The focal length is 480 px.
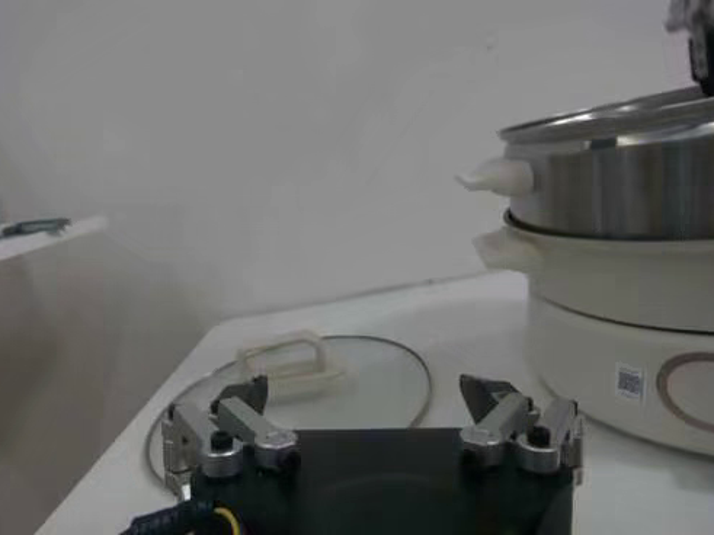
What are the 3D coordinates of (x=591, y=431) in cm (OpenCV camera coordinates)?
(17.1, 11.9, 35.2)

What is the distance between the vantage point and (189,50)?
67.3 centimetres

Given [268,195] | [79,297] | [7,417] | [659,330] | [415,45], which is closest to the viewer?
[659,330]

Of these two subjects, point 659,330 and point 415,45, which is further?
point 415,45

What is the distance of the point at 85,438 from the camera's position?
86.9 centimetres

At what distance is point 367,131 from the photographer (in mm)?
700

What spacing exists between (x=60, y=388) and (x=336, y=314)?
54.7 cm

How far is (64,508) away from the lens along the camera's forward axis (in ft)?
1.210

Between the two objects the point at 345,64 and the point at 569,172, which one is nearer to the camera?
the point at 569,172

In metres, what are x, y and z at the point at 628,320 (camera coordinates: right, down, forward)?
(0.171, 0.033, 0.305)

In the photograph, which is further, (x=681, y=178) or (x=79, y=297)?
(x=79, y=297)

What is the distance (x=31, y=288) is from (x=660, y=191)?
2.923ft

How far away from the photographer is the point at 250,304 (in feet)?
2.574

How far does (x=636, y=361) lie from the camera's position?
30.4cm

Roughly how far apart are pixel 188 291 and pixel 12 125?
0.365 metres

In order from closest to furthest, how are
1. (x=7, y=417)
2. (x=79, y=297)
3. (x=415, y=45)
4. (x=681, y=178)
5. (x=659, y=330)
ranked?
(x=681, y=178) < (x=659, y=330) < (x=415, y=45) < (x=79, y=297) < (x=7, y=417)

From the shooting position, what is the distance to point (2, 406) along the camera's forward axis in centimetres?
85.5

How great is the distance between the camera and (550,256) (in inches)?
13.33

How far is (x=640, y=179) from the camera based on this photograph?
0.272 meters

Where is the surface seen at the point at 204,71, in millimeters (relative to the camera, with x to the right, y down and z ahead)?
(-221, -282, 681)

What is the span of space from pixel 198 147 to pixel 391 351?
0.426 meters

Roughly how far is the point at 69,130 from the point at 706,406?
32.43 inches

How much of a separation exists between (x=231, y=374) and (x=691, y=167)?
49.3 centimetres
